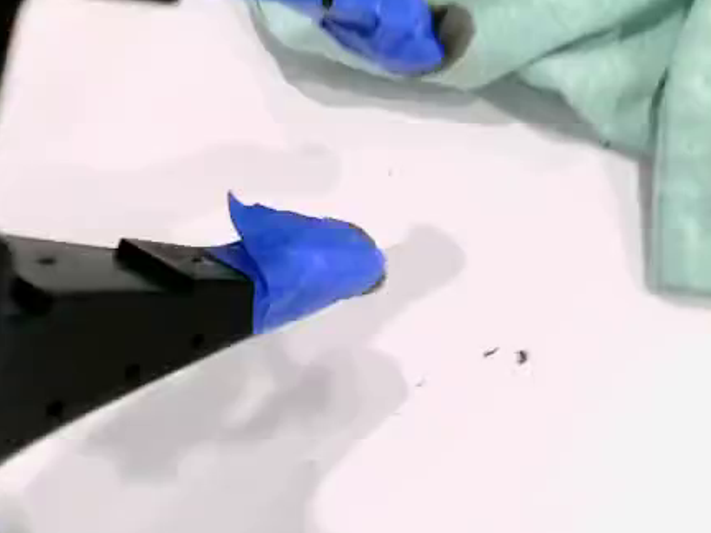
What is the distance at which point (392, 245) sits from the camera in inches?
8.15

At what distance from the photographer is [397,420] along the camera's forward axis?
7.44 inches

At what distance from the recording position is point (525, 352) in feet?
0.59

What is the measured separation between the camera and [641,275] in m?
0.18
